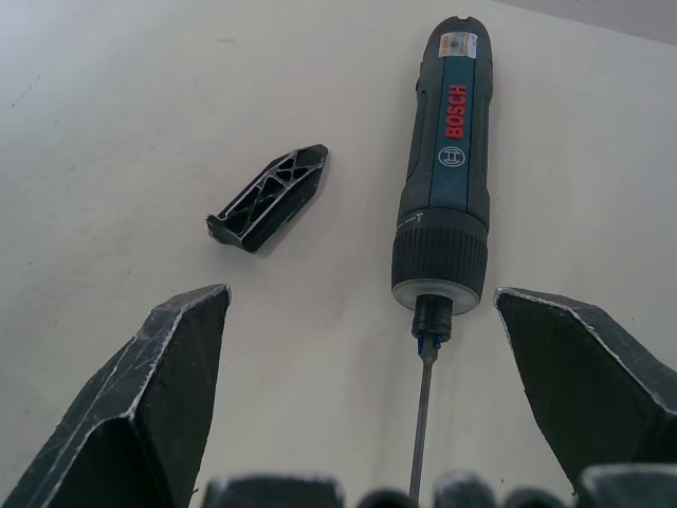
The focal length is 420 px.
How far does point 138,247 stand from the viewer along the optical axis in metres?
0.198

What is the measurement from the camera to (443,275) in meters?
0.155

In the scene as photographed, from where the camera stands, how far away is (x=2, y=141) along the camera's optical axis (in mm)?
238

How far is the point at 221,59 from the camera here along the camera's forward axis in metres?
0.262

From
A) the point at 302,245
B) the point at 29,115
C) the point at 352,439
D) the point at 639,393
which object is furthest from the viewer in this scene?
the point at 29,115

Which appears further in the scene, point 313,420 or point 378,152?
point 378,152

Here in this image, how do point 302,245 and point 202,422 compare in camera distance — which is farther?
point 302,245

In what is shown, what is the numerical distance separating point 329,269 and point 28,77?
24.3 centimetres

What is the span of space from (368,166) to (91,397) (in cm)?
17.4

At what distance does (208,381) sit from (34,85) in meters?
0.275

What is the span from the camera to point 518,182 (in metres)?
0.202

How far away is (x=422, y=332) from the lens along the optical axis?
155 mm

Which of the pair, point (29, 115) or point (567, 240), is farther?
point (29, 115)

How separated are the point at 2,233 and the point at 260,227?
5.27 inches

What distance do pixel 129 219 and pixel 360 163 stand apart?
0.394 ft

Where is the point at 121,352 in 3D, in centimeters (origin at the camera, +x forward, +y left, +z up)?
(6.6, 3.5, -1.7)

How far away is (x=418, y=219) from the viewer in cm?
16.7

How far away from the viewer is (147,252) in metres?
0.197

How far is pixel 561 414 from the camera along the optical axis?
78 mm

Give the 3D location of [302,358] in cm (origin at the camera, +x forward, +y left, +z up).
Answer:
(16.7, 1.5, -4.4)

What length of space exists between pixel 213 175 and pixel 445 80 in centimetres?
12.7

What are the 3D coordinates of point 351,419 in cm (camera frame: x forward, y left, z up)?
(15.5, -0.5, -6.4)

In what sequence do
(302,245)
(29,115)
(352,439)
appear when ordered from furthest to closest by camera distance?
1. (29,115)
2. (302,245)
3. (352,439)
